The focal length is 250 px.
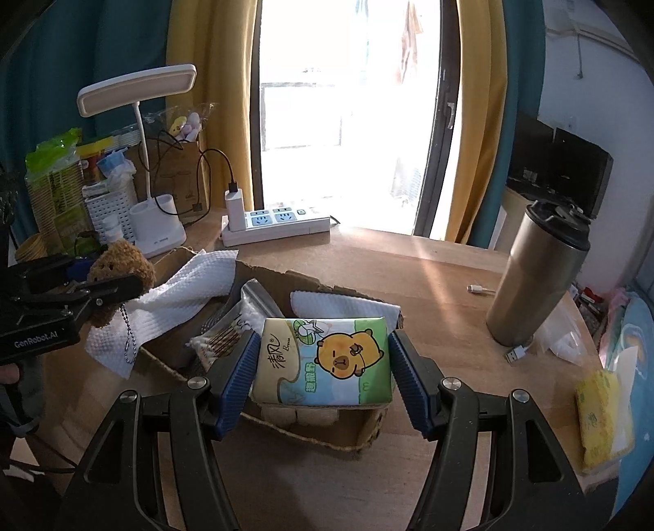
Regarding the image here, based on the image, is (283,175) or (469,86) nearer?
(469,86)

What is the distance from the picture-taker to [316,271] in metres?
0.356

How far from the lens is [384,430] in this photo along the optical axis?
0.587 ft

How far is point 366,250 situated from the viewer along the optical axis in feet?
1.311

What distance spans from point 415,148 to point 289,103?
0.720 meters

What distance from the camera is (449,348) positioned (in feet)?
0.806

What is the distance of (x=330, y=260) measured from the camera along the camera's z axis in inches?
14.85

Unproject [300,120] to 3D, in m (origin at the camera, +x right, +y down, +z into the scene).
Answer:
(-0.125, -0.813, 1.225)

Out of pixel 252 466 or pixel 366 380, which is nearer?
pixel 366 380

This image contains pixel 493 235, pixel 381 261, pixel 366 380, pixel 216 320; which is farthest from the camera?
pixel 493 235

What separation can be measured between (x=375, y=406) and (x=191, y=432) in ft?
0.259

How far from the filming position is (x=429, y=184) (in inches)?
43.59

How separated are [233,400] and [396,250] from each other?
0.365 metres

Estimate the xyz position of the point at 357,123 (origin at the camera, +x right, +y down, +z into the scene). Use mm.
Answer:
(197, -807, 1241)

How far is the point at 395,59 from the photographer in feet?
3.400

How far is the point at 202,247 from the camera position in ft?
1.303

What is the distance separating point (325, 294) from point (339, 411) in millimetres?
104
